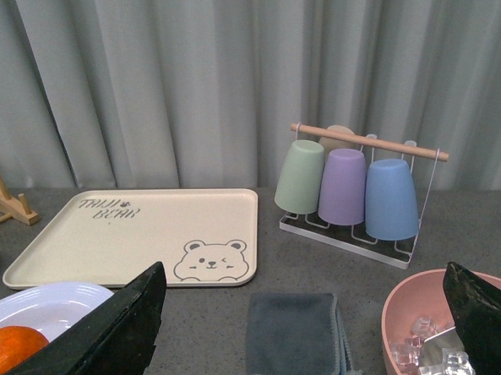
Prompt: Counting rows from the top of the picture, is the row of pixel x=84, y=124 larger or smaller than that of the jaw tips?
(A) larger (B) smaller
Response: (B) smaller

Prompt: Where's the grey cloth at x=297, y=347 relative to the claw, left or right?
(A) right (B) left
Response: (A) right

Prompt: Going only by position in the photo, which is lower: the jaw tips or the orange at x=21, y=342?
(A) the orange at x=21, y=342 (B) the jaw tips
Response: (A) the orange at x=21, y=342

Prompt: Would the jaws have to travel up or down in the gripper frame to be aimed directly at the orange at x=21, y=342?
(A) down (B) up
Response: (A) down

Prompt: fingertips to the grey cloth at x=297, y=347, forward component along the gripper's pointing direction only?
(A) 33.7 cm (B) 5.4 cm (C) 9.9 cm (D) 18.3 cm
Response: (D) 18.3 cm

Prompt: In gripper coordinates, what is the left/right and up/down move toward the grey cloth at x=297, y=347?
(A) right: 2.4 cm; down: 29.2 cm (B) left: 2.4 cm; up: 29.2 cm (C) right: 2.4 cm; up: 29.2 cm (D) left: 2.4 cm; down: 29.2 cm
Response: (A) right: 2.4 cm; down: 29.2 cm

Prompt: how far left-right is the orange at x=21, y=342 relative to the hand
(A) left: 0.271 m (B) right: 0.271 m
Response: (A) left: 0.271 m

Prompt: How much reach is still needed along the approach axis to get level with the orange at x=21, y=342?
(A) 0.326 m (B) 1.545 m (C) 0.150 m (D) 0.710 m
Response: (C) 0.150 m

